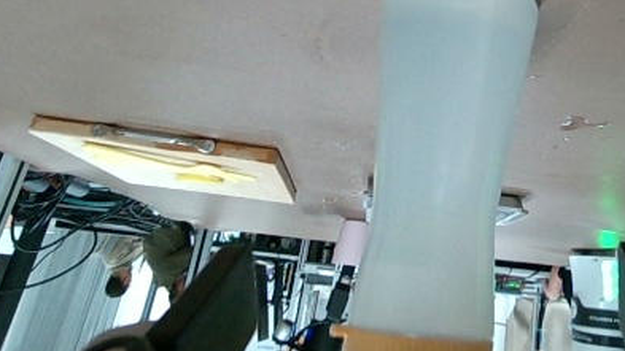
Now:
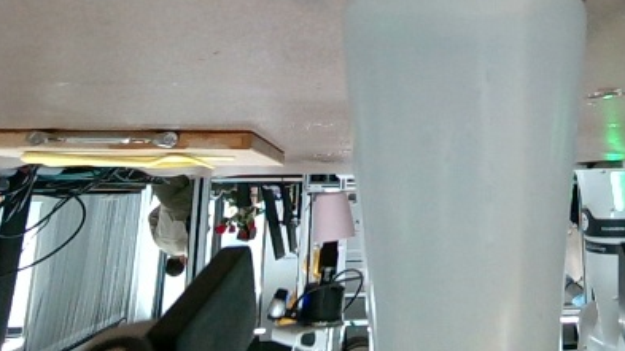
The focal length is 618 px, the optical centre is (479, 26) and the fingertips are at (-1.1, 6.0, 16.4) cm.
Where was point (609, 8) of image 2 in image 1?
[560, 17]
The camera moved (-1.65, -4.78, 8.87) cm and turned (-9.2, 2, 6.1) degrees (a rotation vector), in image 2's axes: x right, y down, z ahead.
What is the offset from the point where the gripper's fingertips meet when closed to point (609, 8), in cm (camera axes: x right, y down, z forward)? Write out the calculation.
Same point in image 1: (560, 17)
Lens distortion: small
Corrected for the turn = (560, 17) rotated by (9.2, -2, -6.1) degrees = (533, -91)
Disparity in y = -91 - 8 = -99 px
Pixels from centre = -91 - 26 = -117 px
Depth = (focal length · move down - pixels from centre · move ahead) / disparity = (618 · (-4.78) - (-117) · 8.87) / (-99) = (-2954.04 - (-1037.79)) / (-99) = -1916.25 / (-99) = 19.4 cm
Right of the camera = (x - centre x) · depth / focal length = (609 - 479) · 19.4 / 618 = 4.1 cm
Down from the camera = (y - centre y) · depth / focal length = (8 - 26) · 19.4 / 618 = -0.6 cm
Offset = (right, down, depth) - fingertips = (4.1, -0.6, 19.4) - (-1.1, 6.0, 16.4) = (5.2, -6.6, 3.0) cm
Between the fingers? no
